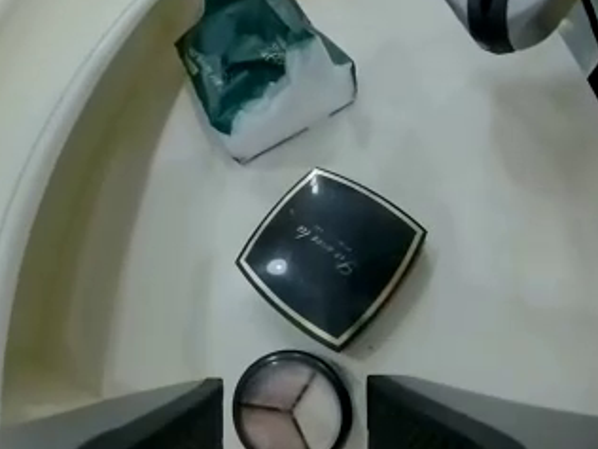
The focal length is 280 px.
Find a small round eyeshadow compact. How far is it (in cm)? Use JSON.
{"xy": [290, 413], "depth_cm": 10.0}
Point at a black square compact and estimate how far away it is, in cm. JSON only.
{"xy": [328, 254], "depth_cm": 11.8}
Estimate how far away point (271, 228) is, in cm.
12.9
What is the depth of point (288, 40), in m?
0.118
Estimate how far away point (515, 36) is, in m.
0.063
